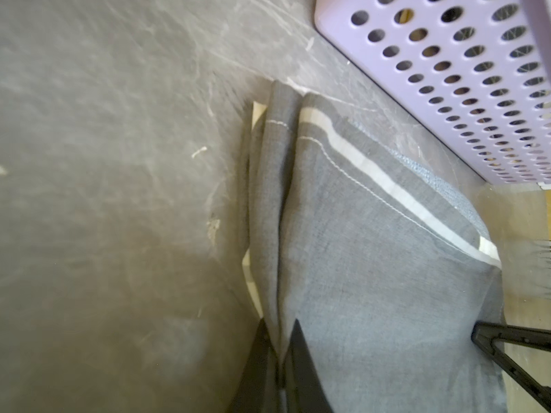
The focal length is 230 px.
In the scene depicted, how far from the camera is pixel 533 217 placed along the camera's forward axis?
43.1 centimetres

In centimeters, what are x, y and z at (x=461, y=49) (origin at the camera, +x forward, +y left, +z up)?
(12.3, -10.1, 8.0)

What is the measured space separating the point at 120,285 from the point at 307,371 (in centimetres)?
6.1

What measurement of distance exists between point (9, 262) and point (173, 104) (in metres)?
0.064

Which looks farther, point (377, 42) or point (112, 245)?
point (377, 42)

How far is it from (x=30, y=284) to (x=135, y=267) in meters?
0.024

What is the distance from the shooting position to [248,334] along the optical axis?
96 mm

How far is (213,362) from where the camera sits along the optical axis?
0.088 metres

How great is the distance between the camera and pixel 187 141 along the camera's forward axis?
8.8 cm

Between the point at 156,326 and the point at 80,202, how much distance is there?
0.144 feet

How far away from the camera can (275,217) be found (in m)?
0.096

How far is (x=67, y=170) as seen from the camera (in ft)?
0.223

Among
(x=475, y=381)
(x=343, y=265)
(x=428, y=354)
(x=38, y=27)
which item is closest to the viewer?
(x=38, y=27)

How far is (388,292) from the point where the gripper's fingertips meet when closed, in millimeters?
70

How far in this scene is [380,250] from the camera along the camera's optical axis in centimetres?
12.8

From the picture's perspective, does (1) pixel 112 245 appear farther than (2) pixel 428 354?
No

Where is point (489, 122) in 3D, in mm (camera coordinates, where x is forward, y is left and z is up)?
(175, -165, 60)

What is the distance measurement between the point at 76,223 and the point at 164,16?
7.6cm

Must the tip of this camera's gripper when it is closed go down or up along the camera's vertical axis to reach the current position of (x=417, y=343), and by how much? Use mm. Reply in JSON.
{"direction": "down", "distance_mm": 30}

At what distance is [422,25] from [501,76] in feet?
0.209

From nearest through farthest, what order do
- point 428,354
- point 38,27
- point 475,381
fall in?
point 38,27 < point 428,354 < point 475,381

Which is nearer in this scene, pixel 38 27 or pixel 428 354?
pixel 38 27

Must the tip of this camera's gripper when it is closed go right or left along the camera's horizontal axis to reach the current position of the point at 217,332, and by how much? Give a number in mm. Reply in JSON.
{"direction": "left", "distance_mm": 22}

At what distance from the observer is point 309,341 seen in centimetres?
10.5

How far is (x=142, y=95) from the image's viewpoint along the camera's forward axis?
8.0 centimetres

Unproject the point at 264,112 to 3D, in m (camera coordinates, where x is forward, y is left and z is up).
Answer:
(0.106, 0.005, 0.041)

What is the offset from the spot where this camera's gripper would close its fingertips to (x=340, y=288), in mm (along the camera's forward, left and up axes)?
(14, -31, 12)
